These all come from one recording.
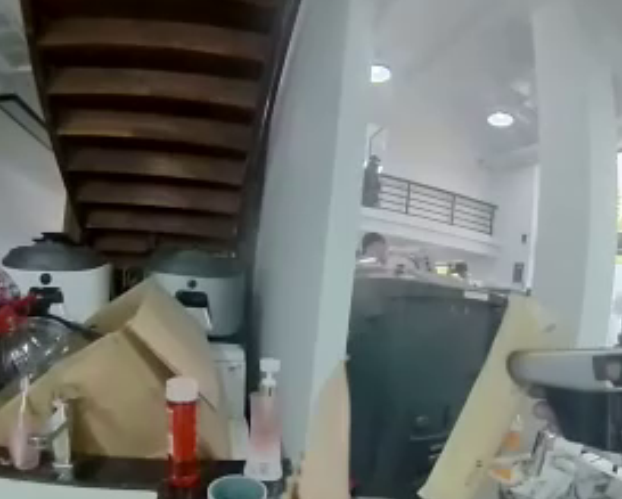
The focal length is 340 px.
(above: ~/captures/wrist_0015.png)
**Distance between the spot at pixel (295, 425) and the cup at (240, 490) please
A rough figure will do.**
approx 29 inches

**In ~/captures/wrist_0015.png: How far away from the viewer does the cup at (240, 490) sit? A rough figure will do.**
Roughly 16 inches from the viewpoint.

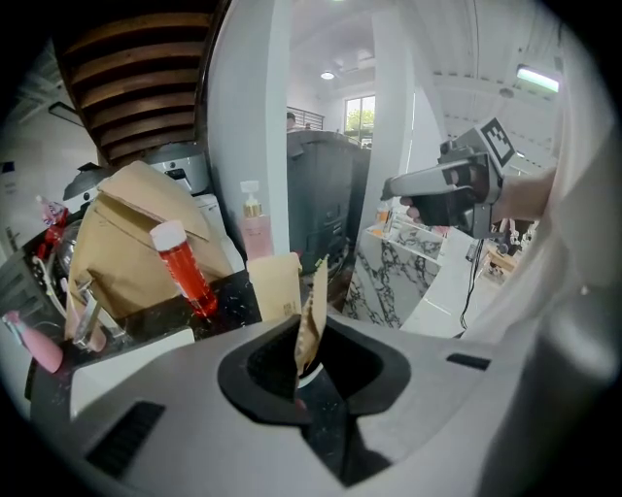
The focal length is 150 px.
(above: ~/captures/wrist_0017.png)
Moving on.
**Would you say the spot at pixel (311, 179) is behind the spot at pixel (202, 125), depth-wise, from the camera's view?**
no

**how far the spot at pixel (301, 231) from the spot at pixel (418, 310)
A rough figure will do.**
Around 60 inches.

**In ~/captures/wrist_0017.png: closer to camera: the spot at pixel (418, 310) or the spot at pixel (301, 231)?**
Closer: the spot at pixel (301, 231)

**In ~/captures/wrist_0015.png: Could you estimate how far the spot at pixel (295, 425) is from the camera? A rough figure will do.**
I'd say 43 inches.

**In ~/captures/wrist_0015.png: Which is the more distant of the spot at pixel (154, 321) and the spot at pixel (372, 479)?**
The spot at pixel (372, 479) is the farther one.

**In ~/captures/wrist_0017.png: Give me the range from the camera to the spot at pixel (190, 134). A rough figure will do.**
The depth is 53 inches.

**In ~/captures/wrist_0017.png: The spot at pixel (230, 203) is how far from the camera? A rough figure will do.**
The depth is 50 inches.

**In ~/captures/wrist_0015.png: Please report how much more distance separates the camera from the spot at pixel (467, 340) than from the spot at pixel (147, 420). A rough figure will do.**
The spot at pixel (467, 340) is 22 inches farther back.

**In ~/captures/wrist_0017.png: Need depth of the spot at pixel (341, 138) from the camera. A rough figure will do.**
The depth is 29 inches.

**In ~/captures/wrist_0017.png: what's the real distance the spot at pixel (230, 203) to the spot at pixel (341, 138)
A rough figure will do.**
approx 43 inches

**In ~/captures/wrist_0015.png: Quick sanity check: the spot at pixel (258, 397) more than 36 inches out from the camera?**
no

